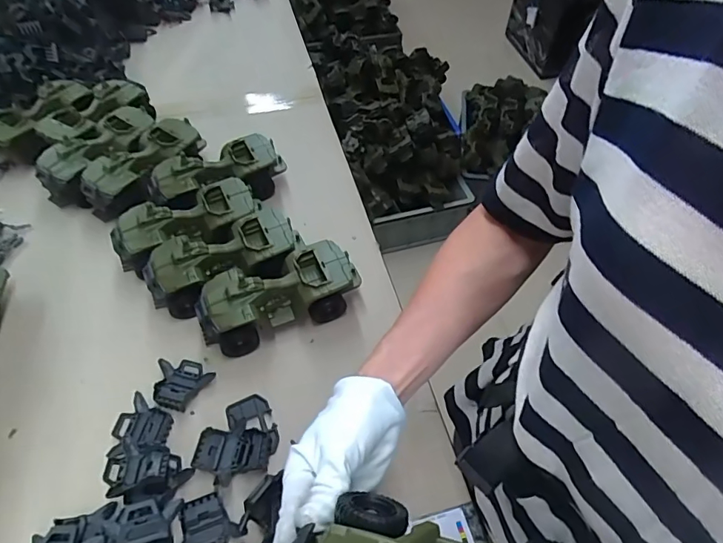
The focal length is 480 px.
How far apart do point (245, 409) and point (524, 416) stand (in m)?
0.333

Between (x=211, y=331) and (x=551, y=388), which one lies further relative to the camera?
(x=211, y=331)

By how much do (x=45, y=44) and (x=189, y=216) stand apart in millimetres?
503

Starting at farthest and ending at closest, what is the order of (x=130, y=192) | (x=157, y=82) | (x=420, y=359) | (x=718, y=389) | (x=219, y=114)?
(x=157, y=82) > (x=219, y=114) > (x=130, y=192) > (x=420, y=359) > (x=718, y=389)

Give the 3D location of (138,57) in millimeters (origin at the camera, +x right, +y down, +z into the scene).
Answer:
(-485, -464, 1040)

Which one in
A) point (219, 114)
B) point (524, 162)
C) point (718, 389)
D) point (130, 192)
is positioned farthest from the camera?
point (219, 114)

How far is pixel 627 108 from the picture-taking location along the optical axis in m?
0.228

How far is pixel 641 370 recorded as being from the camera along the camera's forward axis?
7.94 inches

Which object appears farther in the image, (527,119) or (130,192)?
(527,119)

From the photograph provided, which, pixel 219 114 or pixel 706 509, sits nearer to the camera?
pixel 706 509

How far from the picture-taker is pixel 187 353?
571mm

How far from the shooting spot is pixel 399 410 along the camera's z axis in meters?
0.368

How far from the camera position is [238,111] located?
2.839ft

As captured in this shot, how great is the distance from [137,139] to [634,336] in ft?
2.415

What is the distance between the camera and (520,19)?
213.3cm

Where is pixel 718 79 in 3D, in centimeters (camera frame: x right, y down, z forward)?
(13.0, -7.0, 17.5)

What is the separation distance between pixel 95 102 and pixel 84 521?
24.37 inches

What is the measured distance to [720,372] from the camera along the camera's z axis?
0.176m

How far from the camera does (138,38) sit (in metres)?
1.010

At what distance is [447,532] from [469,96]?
1569 mm

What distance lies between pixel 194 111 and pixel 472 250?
2.140 feet

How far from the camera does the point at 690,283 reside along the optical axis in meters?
0.180

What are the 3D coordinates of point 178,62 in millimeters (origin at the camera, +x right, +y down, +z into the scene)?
(-427, -485, 1115)
